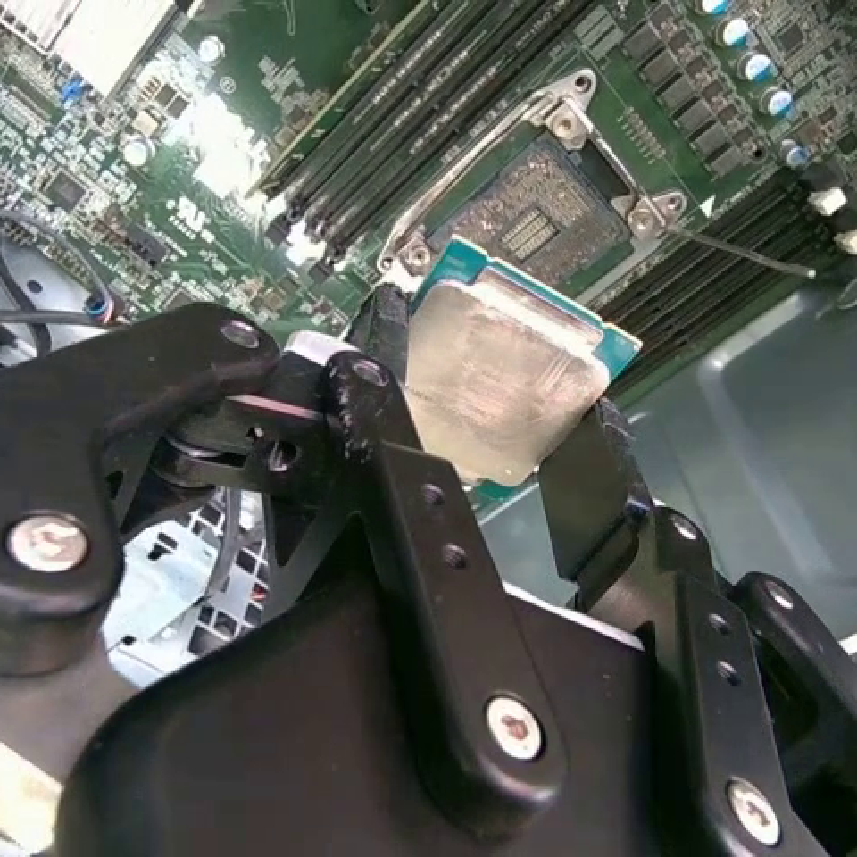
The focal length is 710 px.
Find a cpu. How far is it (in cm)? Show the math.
Pixel: (504, 379)
Opposite edges: (409, 321), (573, 424)
Size in the image = sqrt((573 - 409)**2 + (424 - 321)**2) = 194 px
Actual size ~ 4.1 cm
Distance = focal length * actual size / size in the image = 710 * 4.1 / 194 = 15.0 cm
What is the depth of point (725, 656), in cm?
8.8
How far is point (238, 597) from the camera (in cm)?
33.4
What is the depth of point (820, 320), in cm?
26.9
